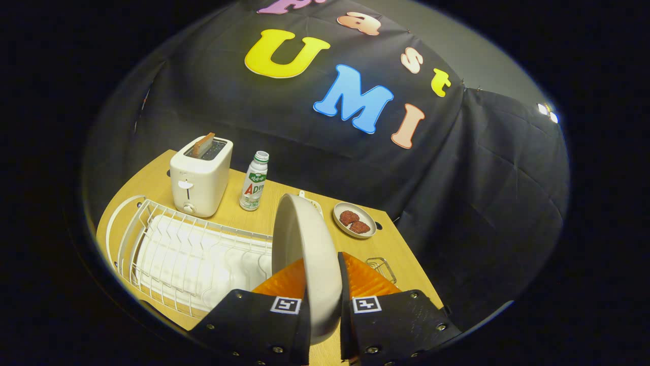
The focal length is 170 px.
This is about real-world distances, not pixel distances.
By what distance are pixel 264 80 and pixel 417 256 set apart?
4.646ft

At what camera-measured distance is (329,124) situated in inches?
28.00

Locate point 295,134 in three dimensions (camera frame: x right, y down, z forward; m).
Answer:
(-0.147, -0.277, 0.690)

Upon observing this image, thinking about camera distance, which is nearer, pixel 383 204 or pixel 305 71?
pixel 305 71

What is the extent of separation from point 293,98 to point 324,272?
72.6 cm

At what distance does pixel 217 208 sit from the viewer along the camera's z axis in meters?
0.378

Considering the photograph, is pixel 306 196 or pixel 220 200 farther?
pixel 306 196

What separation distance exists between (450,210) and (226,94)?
1.374 metres

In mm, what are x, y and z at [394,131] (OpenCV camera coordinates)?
(371, -374, 838)

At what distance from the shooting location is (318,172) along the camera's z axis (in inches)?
32.73

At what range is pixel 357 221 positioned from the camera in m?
0.618

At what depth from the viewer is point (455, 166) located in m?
0.864

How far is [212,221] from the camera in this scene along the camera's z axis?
1.080ft

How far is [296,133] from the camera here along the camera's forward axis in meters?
0.688

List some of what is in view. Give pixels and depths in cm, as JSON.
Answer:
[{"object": "plate", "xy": [306, 259], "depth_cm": 9.0}, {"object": "bottle", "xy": [254, 181], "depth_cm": 37.9}, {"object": "wooden table", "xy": [254, 216], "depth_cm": 43.1}]

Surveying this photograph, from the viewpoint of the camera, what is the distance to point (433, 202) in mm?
948

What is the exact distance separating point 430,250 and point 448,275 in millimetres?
248
